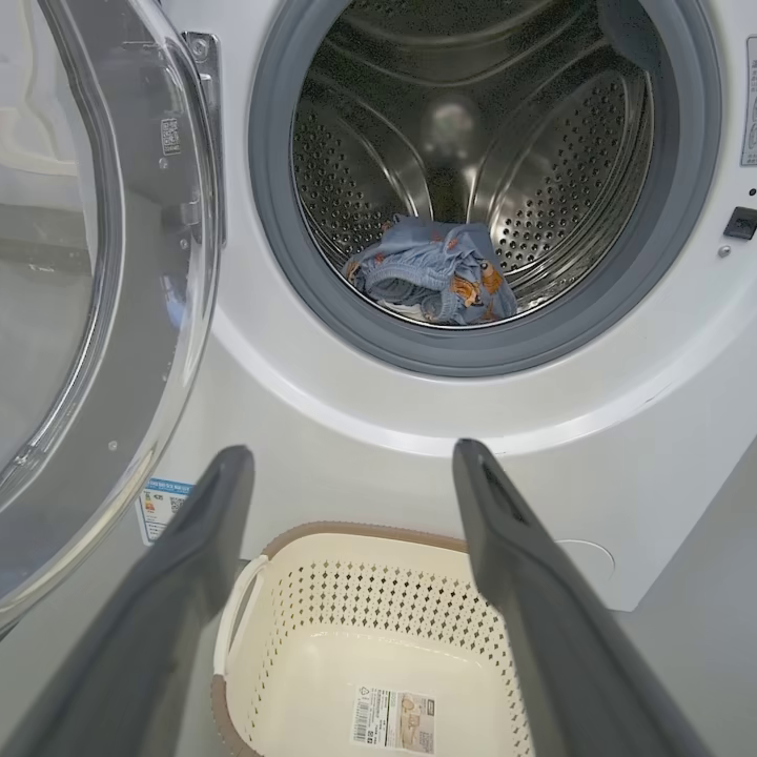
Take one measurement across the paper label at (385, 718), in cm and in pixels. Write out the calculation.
Physical span ≈ 7.3 cm
Endpoints: (353, 714), (434, 726)
Apparent span = √((434 - 353)² + (726 - 714)²) = 82 px
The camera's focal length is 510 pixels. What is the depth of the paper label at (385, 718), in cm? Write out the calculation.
Depth = focal length × physical span / apparent span = 510 × 7.3 / 82 = 45.4 cm
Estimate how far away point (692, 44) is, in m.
0.291
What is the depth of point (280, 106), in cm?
32.4
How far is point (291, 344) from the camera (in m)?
0.419
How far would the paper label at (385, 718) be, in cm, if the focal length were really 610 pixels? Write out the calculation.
Depth = focal length × physical span / apparent span = 610 × 7.3 / 82 = 54.3 cm
